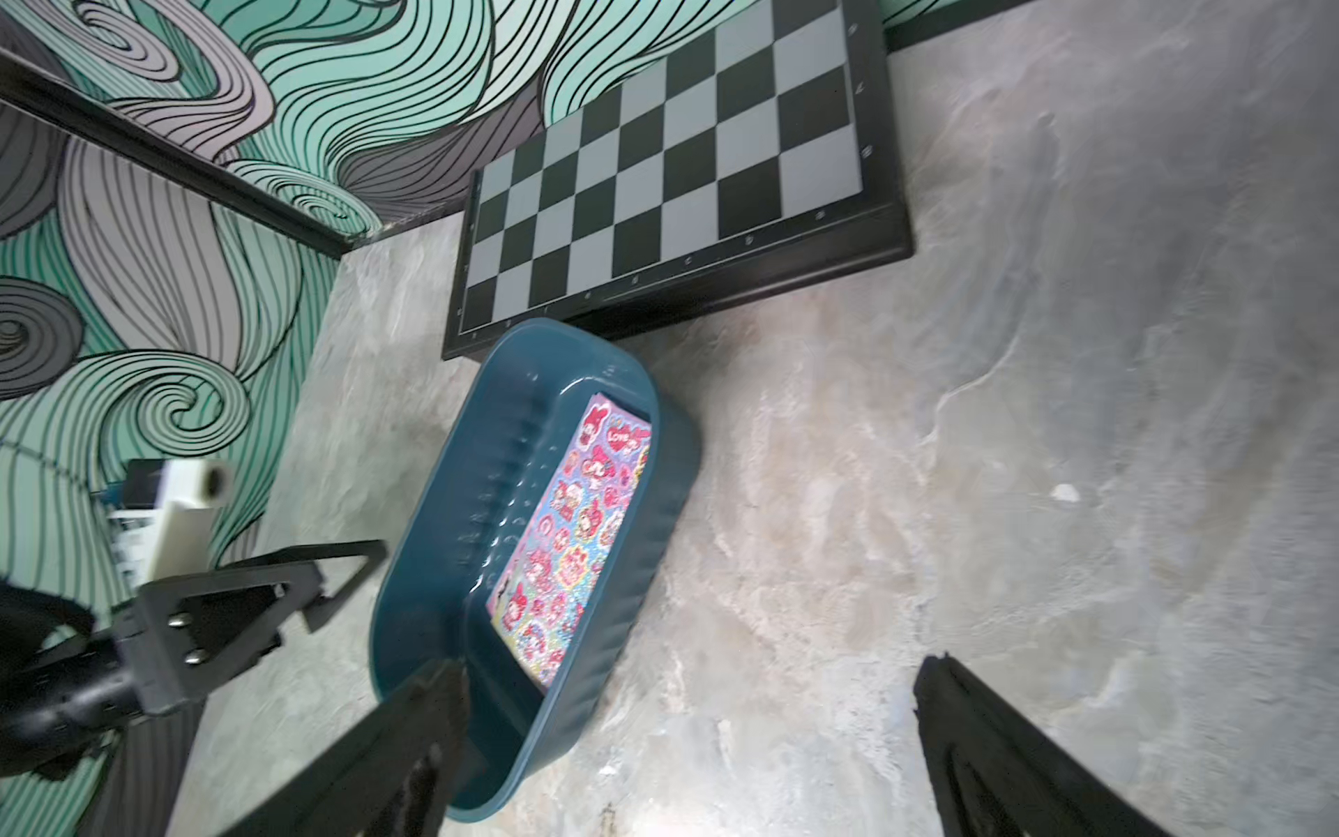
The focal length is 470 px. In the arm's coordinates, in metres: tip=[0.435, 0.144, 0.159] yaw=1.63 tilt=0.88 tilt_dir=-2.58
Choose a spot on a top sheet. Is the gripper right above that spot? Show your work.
Top sheet: at (572, 537)
Spot straight below the gripper: (850, 611)
Error right in the image ≈ -0.178 m
Error up in the image ≈ 0.035 m
Image right, in the arm's axes = (cos(yaw), sin(yaw)) = (cos(1.63), sin(1.63)) = (-0.059, 0.998)
Image up, in the arm's axes = (-sin(yaw), cos(yaw)) = (-0.998, -0.059)
Move = error right × image right + error up × image up = -0.178 × (-0.059, 0.998) + 0.035 × (-0.998, -0.059) = (-0.024, -0.180) m
Goal = tip + move = (0.435, 0.144) + (-0.024, -0.180) = (0.411, -0.036) m
Length of the move = √((-0.024)² + (-0.180)²) = 0.182 m
Lined up (within 0.02 m)? 0.182 ≥ 0.02, so no
